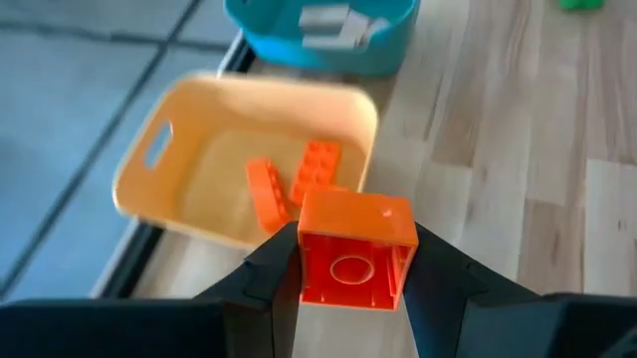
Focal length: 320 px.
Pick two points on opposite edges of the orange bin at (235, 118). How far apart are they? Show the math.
True size: about 15.7 cm
Edge pixels: (237, 245), (252, 77)
Size in the image = sqrt((252 - 237)^2 + (245 - 77)^2) = 169 px
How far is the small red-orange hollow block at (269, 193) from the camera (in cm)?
27.7
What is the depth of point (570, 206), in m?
0.26
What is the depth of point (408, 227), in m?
0.09
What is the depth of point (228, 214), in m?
0.32
